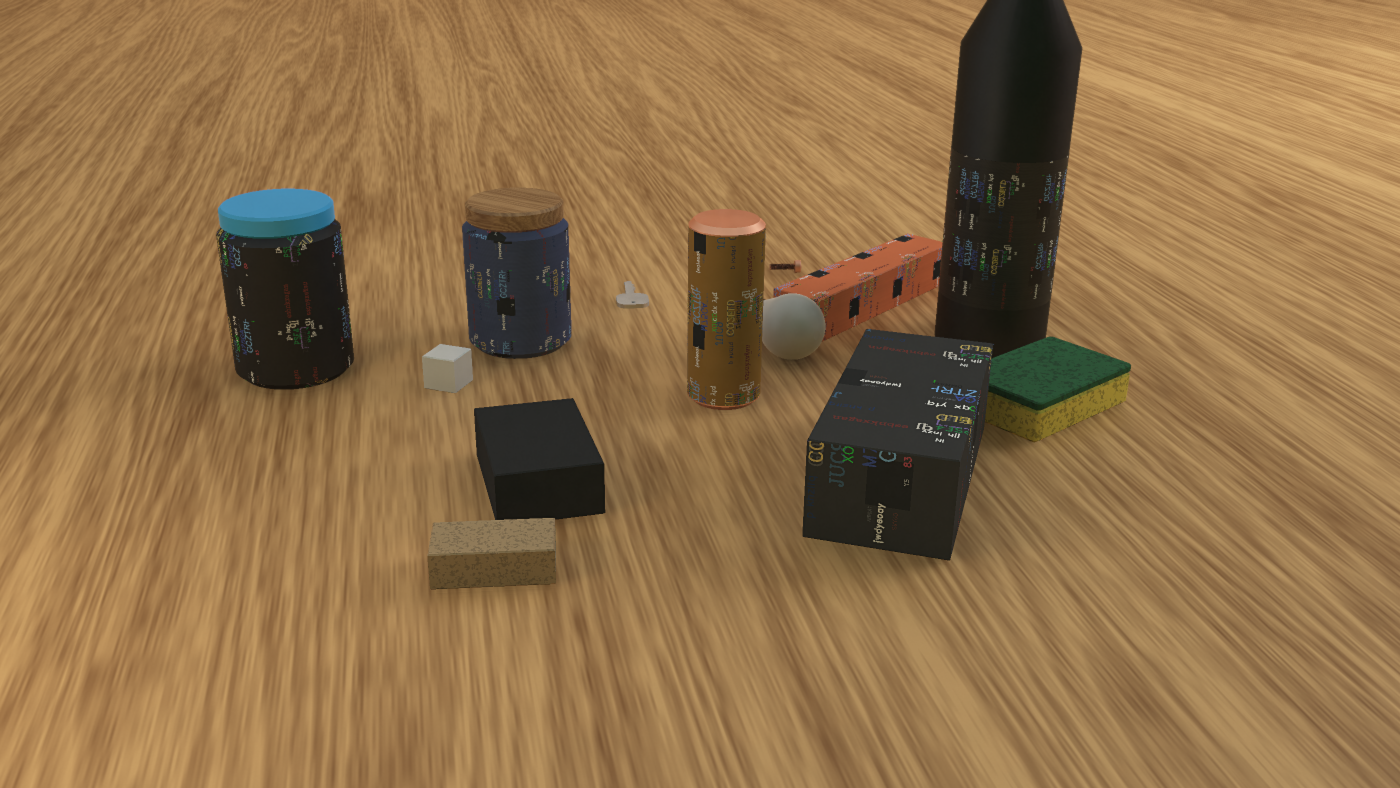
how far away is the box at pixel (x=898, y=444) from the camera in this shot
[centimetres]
approx. 75.3 centimetres
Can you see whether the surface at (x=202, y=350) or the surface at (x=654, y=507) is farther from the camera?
the surface at (x=202, y=350)
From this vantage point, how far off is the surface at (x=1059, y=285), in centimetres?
approx. 119.8 centimetres
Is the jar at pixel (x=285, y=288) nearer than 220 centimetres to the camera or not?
yes
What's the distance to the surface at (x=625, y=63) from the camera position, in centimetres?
approx. 216.7 centimetres
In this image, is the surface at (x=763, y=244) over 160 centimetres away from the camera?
no
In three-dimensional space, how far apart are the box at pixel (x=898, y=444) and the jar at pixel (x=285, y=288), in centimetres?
approx. 45.2 centimetres
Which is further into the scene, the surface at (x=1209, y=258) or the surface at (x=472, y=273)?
the surface at (x=1209, y=258)
